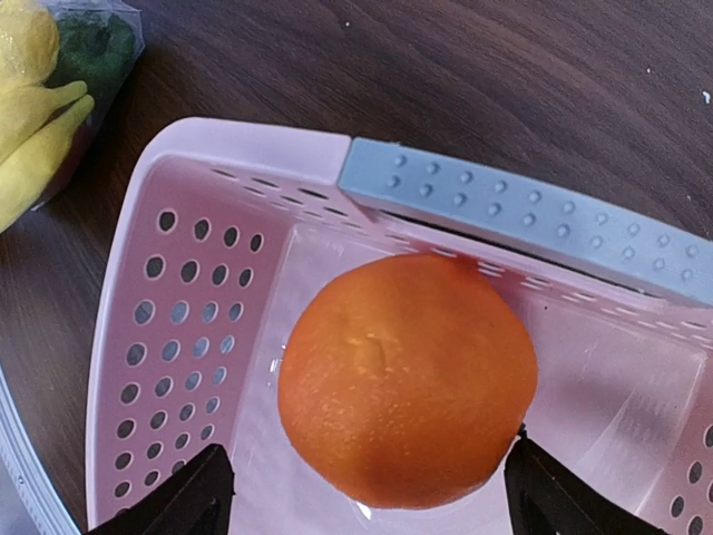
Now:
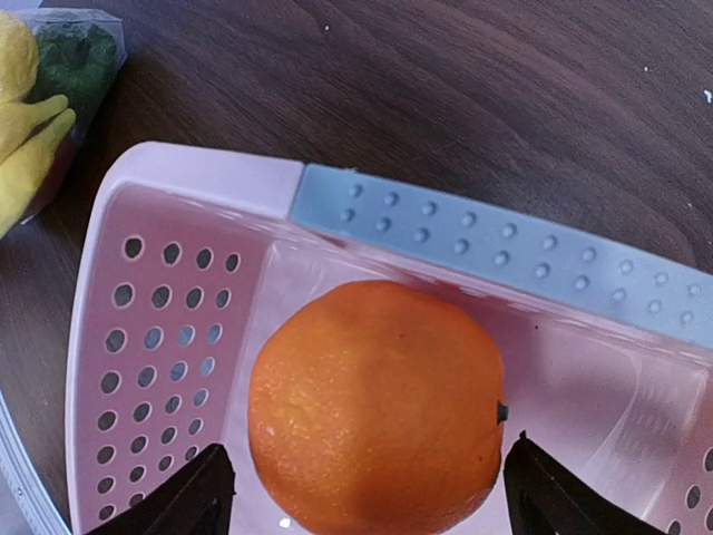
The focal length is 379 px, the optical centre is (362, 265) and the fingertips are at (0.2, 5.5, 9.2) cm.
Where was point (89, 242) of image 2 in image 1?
[125, 214]
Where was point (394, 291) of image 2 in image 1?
[422, 261]
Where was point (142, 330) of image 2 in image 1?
[169, 303]
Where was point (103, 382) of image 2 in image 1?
[128, 354]
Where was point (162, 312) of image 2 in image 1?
[189, 286]
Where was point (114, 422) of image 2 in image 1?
[136, 397]
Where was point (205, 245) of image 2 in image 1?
[232, 224]
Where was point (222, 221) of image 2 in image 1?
[252, 199]
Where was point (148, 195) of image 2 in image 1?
[187, 169]
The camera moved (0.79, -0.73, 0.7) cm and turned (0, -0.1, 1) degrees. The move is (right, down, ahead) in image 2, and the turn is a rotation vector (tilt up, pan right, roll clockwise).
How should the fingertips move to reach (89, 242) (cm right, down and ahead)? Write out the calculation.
Match in image 1: (125, 214)
Lens distortion: too large to triangulate
Depth by eye ~ 8.6 cm
Right of the camera ~ -7.6 cm
Down from the camera ~ -0.6 cm
Offset = (right, down, depth) - fingertips = (-7.6, -0.6, 8.6) - (0.2, 5.5, 9.2) = (-7.8, -6.1, -0.6) cm
Between the fingers? no
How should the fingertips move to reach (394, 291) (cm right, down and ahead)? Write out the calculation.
Match in image 1: (422, 261)
Lens distortion: small
With the camera's turn undone = (422, 261) rotated by (0, 0.1, -1) degrees = (423, 260)
Shift in y = 260 - 291 = -31 px
Pixels from centre = 260 - 265 = -5 px
Depth = (focal length * move down - pixels from centre * move ahead) / shift = (379 * (-0.73) - (-5) * 0.7) / (-31) = (-276.67 - (-3.5)) / (-31) = -273.17 / (-31) = 8.8 cm
Right of the camera = (x - centre x) * depth / focal length = (394 - 362) * 8.8 / 379 = 0.7 cm
Down from the camera = (y - centre y) * depth / focal length = (291 - 265) * 8.8 / 379 = 0.6 cm
Offset = (right, down, depth) - fingertips = (0.7, 0.6, 8.8) - (0.2, 5.5, 9.2) = (0.5, -4.9, -0.4) cm
Between the fingers? no
